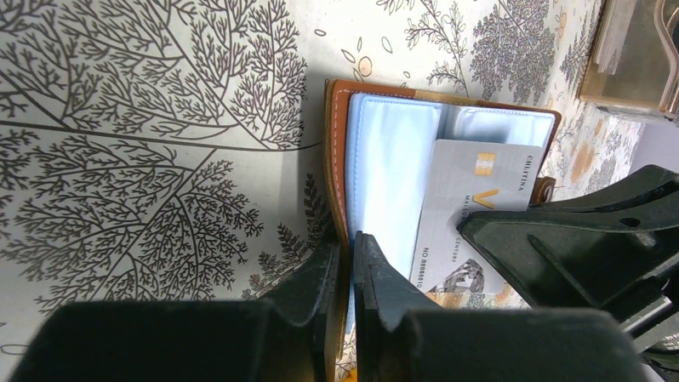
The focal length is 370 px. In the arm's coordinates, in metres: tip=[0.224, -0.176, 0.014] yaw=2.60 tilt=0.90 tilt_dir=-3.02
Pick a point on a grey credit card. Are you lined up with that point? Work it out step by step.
Grey credit card: pixel (483, 173)
Where the gripper would land, going straight down: (336, 235)
Gap right in the image ≈ 0.069 m
Gap up in the image ≈ 0.018 m
Image right, in the arm's axes = (cos(yaw), sin(yaw)) = (cos(2.60), sin(2.60)) = (-0.857, 0.516)
Image up, in the arm's axes = (-sin(yaw), cos(yaw)) = (-0.516, -0.857)
Move = gap right · image right + gap up · image up = 0.069 · (-0.857, 0.516) + 0.018 · (-0.516, -0.857) = (-0.068, 0.020) m
Target = tip + move = (0.224, -0.176) + (-0.068, 0.020) = (0.156, -0.156) m
Length of the move = √((-0.068)² + 0.020²) = 0.071 m
Lined up (within 0.02 m)? 0.071 ≥ 0.02, so no
